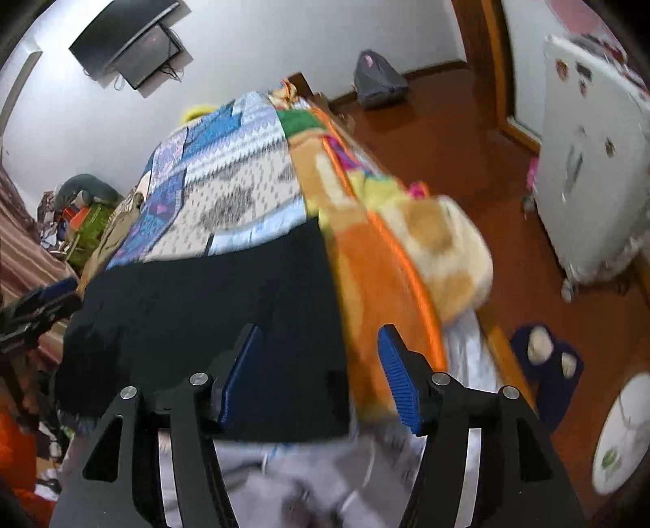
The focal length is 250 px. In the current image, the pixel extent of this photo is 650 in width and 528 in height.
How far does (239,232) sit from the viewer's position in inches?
11.83

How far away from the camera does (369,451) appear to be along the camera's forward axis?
0.484ft

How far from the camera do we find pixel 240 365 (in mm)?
82

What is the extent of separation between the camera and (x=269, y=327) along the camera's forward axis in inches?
7.23

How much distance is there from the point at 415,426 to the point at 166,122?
1930 mm

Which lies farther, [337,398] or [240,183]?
[240,183]

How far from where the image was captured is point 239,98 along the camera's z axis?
62.6cm

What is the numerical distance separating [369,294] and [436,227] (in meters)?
0.103

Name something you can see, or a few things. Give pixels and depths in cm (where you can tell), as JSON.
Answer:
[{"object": "orange fleece blanket", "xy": [378, 276], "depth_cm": 18.7}, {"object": "wall screen", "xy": [120, 30]}]

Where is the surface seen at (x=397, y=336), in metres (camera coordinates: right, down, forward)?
(0.034, 0.029, 0.104)

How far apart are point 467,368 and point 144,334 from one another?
322 millimetres

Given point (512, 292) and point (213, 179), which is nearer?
point (213, 179)

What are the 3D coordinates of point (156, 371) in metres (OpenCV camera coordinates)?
(-0.139, 0.087, 0.171)

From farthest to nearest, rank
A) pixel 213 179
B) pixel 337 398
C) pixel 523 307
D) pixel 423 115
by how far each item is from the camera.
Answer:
1. pixel 423 115
2. pixel 523 307
3. pixel 213 179
4. pixel 337 398

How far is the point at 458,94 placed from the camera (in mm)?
1126

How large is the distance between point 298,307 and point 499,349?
0.255 metres

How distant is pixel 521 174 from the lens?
2.324ft

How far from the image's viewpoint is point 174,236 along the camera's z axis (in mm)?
323
